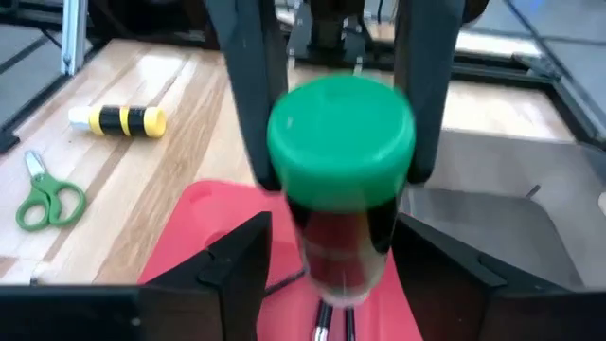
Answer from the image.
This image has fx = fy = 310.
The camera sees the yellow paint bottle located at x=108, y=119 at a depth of 35.1 centimetres.
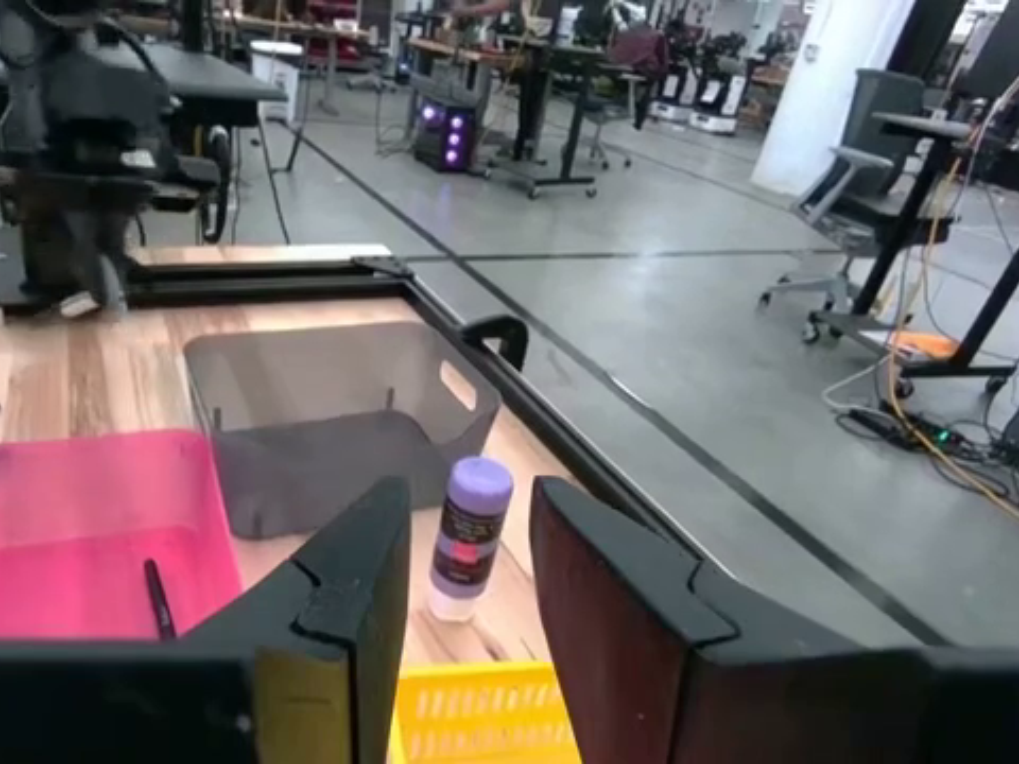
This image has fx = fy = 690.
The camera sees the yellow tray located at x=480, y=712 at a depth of 31.2 centimetres.
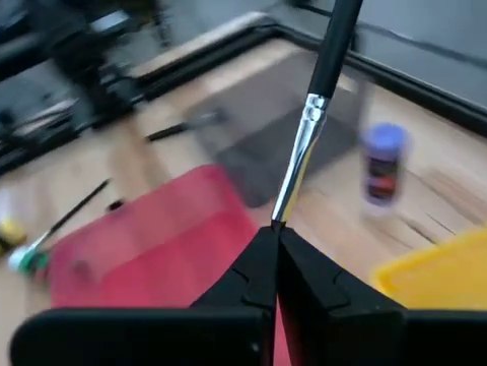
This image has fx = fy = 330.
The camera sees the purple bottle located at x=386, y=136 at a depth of 27.2 centimetres.
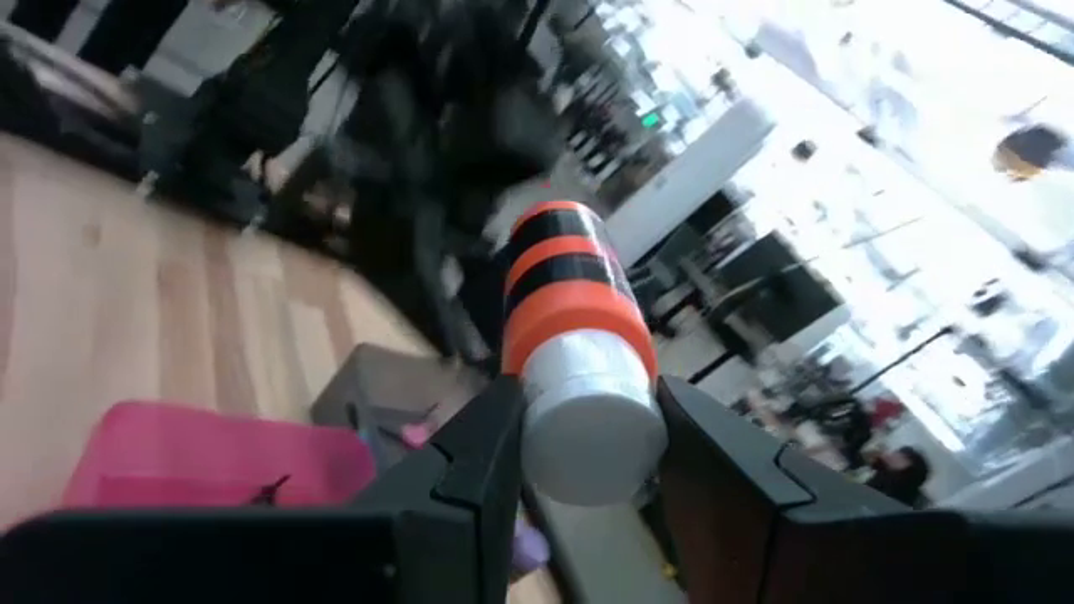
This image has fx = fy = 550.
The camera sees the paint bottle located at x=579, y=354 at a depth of 10.4 centimetres.
